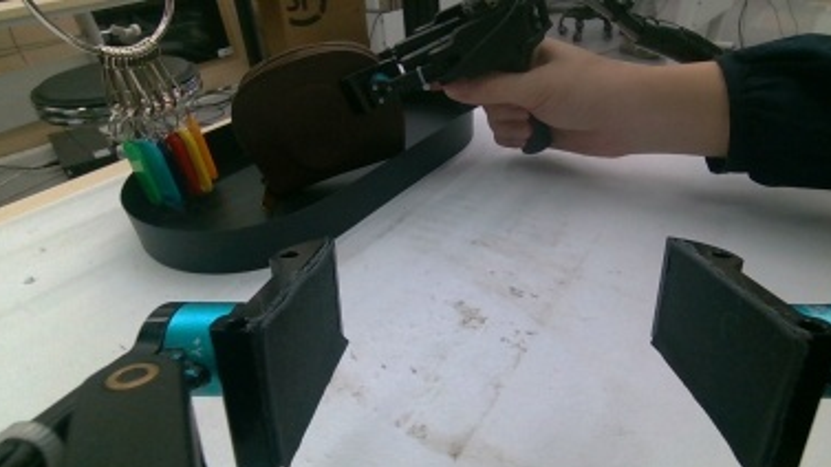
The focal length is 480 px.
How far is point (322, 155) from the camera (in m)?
0.324
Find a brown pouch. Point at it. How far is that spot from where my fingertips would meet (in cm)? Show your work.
Where the fingertips would meet: pixel (497, 295), depth ≈ 11.4 cm
Brown pouch: pixel (309, 139), depth ≈ 31.4 cm
Ahead = object depth − fingertip depth = 31.4 − 11.4 = 20.0 cm
Right of the fingertips ≈ -10.6 cm
Down from the fingertips ≈ -8.9 cm
Straight-line distance = √(ahead² + right² + down²) = √(20.0² + (-10.6)² + (-8.9)²) = 24.3 cm
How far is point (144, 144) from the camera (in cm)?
29.8
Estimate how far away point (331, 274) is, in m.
0.103
